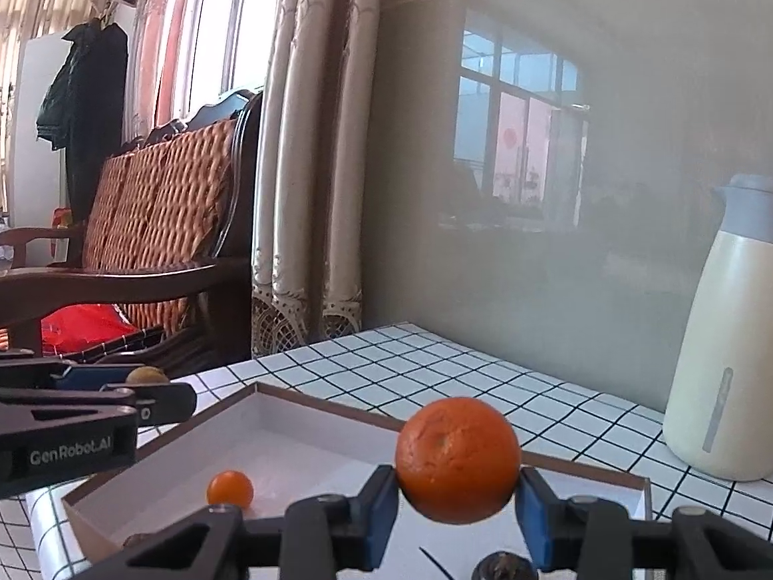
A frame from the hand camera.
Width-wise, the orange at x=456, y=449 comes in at 4 cm.
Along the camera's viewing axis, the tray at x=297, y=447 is 40 cm out.
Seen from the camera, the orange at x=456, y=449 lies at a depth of 13 cm.
